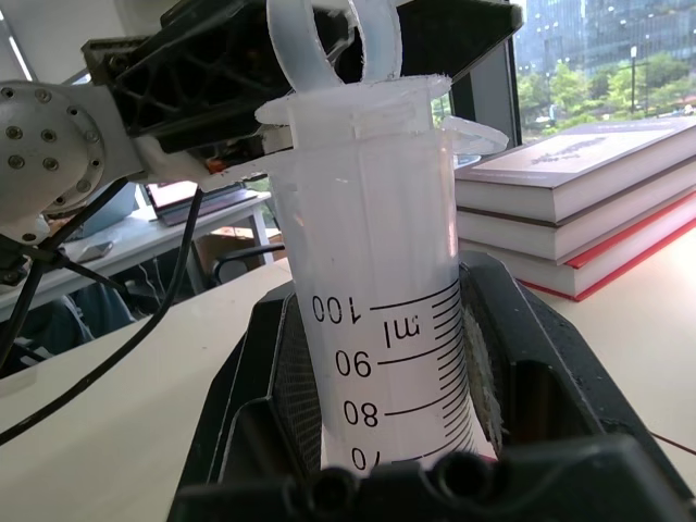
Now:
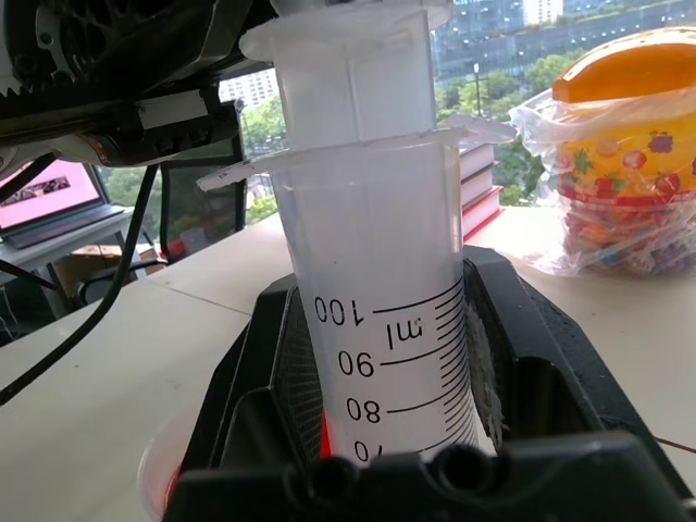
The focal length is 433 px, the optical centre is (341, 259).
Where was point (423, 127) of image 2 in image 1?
moved
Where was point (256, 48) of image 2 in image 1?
moved
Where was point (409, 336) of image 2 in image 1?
moved
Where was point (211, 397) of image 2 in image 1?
on the gripper
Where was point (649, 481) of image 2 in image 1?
on the gripper
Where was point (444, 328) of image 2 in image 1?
moved
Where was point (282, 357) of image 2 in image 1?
on the gripper
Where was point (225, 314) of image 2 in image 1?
hidden
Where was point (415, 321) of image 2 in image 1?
moved
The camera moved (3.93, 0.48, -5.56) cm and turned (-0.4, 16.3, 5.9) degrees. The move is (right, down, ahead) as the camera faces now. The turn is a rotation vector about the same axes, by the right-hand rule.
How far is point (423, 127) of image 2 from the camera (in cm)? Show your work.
Match in image 1: it moved, so can't triangulate
Depth by eye ≈ 7.3 cm
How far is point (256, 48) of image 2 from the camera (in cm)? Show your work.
Match in image 1: it moved, so can't triangulate
Depth by eye ≈ 7.2 cm
